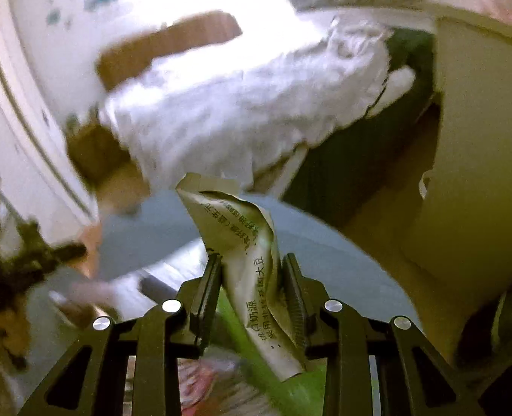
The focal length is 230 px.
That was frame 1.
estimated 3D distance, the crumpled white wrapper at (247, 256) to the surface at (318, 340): 58 mm
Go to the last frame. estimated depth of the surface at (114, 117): 1448 mm
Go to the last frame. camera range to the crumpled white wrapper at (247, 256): 115 mm
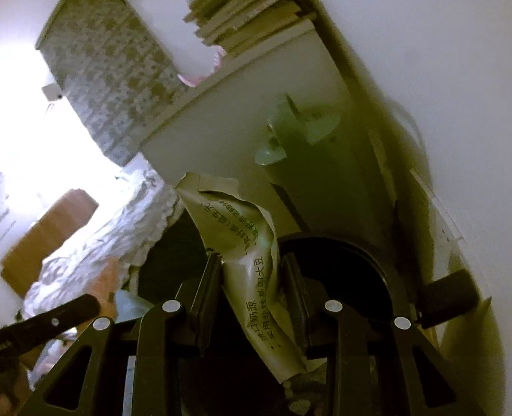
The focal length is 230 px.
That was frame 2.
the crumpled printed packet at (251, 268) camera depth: 108 mm
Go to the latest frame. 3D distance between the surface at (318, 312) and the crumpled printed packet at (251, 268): 42 mm
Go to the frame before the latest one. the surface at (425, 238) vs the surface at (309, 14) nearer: the surface at (425, 238)
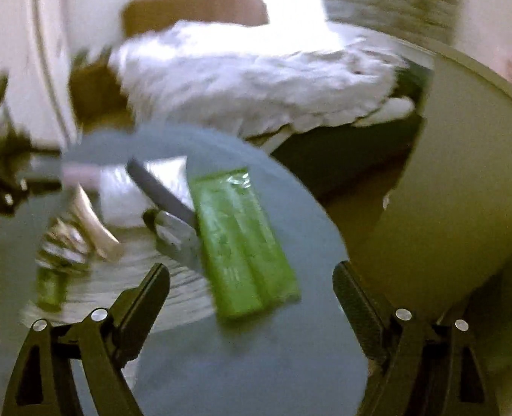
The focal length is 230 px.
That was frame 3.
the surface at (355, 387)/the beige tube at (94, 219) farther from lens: the beige tube at (94, 219)
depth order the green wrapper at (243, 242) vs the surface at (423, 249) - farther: the surface at (423, 249)
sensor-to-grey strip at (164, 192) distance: 211 mm
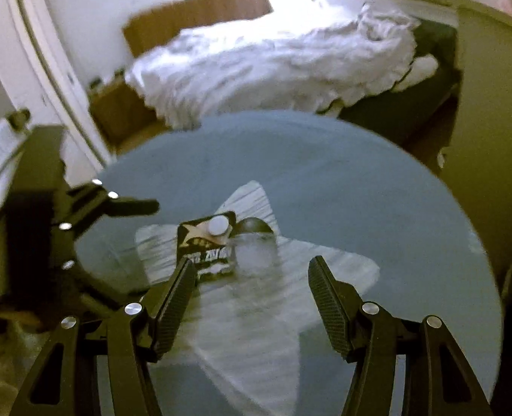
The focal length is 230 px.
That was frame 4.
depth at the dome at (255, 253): 191 mm
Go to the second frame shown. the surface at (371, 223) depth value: 446 mm
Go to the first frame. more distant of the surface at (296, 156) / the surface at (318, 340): the surface at (296, 156)
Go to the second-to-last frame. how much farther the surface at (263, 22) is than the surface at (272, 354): 1890 mm
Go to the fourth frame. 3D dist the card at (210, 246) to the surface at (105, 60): 2383 mm
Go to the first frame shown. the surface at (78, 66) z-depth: 1398 mm
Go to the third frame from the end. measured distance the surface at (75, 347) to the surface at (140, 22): 2137 mm
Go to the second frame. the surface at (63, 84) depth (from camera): 1595 mm
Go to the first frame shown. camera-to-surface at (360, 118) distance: 625 mm
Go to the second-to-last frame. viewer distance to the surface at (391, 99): 824 mm
